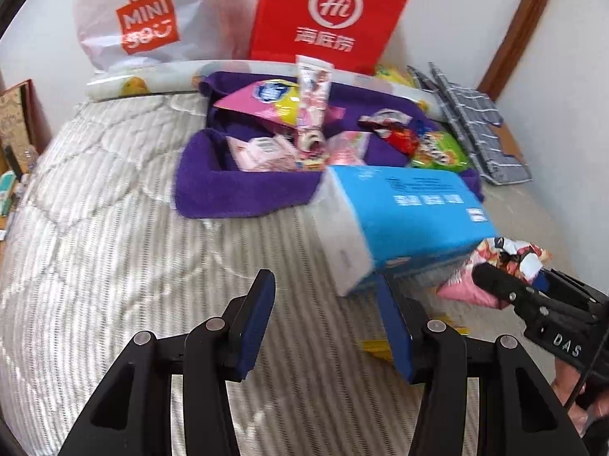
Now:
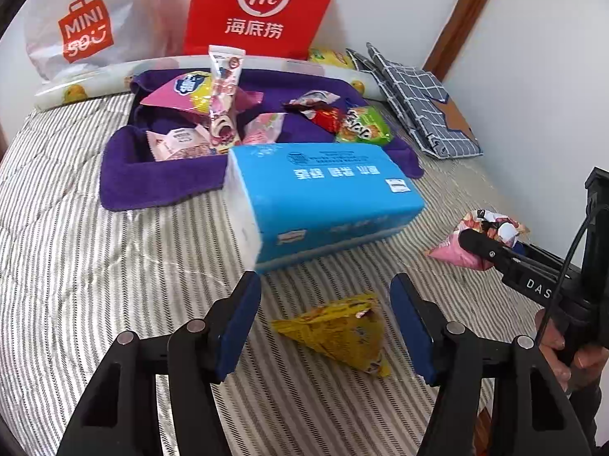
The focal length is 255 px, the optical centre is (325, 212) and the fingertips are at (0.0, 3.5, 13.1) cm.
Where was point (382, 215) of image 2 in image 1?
[465, 244]
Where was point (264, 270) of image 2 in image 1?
[355, 292]
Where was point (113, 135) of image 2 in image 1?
[190, 137]
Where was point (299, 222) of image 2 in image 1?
[405, 249]
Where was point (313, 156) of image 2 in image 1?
[408, 182]
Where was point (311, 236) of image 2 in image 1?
[411, 263]
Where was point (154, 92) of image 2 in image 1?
[230, 96]
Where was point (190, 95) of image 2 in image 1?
[273, 103]
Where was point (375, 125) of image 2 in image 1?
[451, 152]
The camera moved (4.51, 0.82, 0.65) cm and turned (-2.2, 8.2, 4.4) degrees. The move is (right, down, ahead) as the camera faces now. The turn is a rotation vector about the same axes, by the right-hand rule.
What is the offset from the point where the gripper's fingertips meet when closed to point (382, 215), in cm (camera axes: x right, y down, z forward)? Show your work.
Match in image 1: (465, 244)
Lens distortion: too large to triangulate
Estimated depth ≈ 19.2 cm
Right of the camera = (x - centre x) × depth / focal length = (382 - 325) × 19.2 / 255 = 4.3 cm
Down from the camera = (y - centre y) × depth / focal length = (215 - 212) × 19.2 / 255 = 0.2 cm
Offset = (right, down, depth) - fingertips = (4.3, 0.2, 19.2) - (0.0, 3.5, 13.1) = (4.3, -3.3, 6.1) cm
Between the fingers? no
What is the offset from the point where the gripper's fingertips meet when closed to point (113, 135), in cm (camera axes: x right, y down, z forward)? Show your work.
Match in image 1: (190, 137)
Lens distortion: too large to triangulate
Estimated depth ≈ 15.6 cm
Right of the camera ≈ -18.5 cm
Down from the camera ≈ -6.7 cm
Offset = (right, down, depth) - fingertips = (-18.5, -6.7, 15.6) - (0.0, 3.5, 13.1) = (-18.5, -10.2, 2.5) cm
Between the fingers? no
